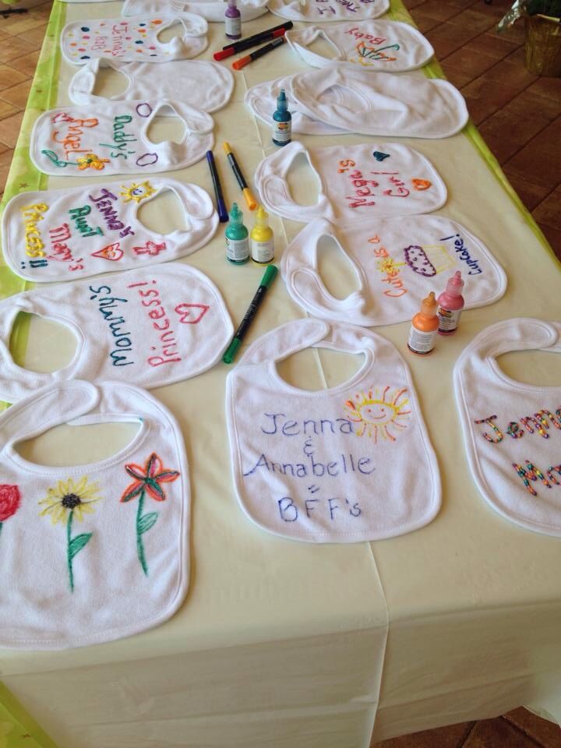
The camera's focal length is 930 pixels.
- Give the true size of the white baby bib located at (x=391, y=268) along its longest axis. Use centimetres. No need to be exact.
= 29
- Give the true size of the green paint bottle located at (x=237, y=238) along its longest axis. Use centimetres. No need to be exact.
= 8
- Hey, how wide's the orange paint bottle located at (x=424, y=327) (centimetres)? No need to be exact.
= 3
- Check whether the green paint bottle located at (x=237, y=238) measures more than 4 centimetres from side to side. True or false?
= false
